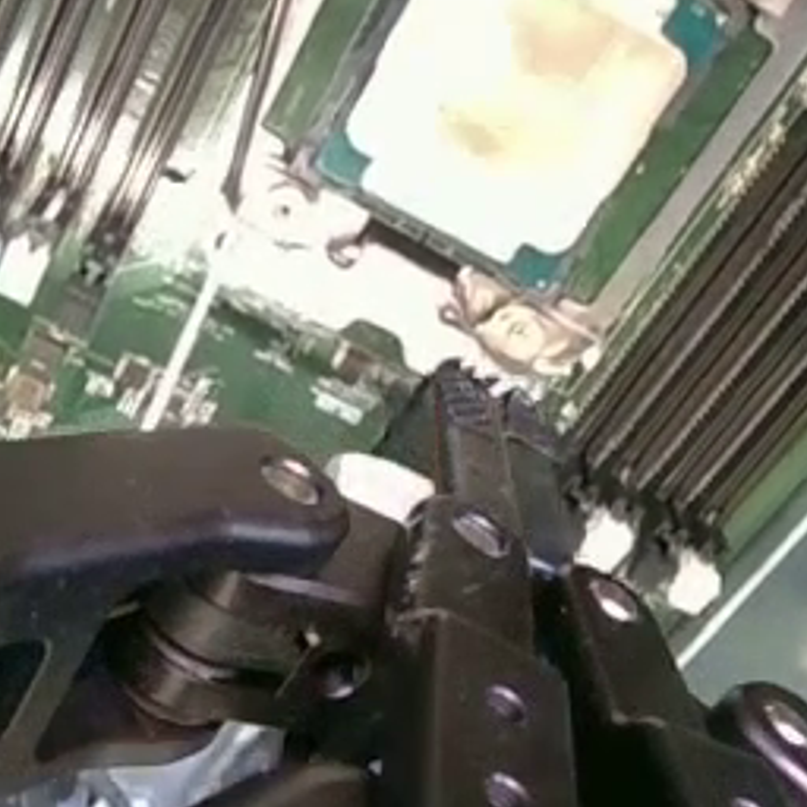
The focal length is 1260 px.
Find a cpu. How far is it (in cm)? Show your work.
Location: (518, 74)
Edges: (398, 16), (631, 160)
Size in the image = √((631 - 398)² + (160 - 16)²) = 274 px
Physical size ≈ 4.3 cm
Distance from the camera = focal length · physical size / size in the image = 1260 · 4.3 / 274 = 19.8 cm
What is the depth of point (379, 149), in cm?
20.0
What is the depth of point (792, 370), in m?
0.23
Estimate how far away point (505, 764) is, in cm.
8.5
